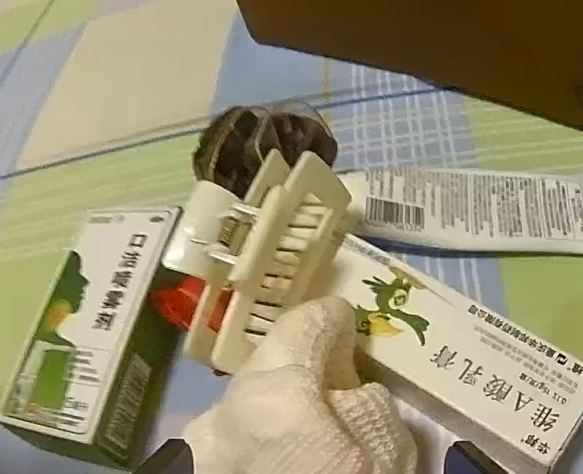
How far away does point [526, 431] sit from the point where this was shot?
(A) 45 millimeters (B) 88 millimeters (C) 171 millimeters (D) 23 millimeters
(C)
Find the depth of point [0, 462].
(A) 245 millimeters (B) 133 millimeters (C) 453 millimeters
(A)
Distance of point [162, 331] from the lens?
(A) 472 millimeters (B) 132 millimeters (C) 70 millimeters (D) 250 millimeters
(D)
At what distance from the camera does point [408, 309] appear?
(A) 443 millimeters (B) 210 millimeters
(B)
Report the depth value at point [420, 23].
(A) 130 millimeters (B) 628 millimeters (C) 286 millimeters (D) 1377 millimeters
(C)
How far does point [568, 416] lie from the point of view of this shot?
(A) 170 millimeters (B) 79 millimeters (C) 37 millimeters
(A)
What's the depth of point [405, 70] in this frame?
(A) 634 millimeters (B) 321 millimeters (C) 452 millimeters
(B)
